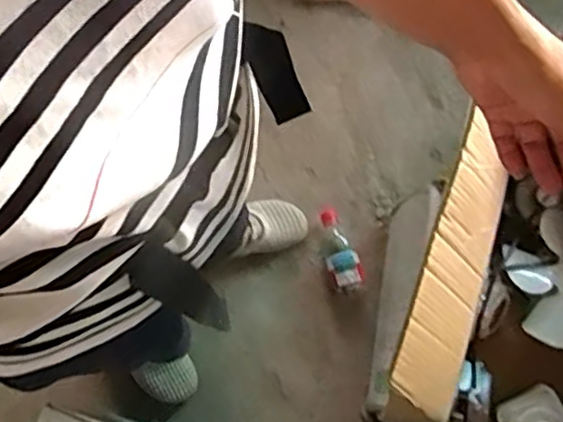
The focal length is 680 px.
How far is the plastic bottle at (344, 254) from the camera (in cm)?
135.1
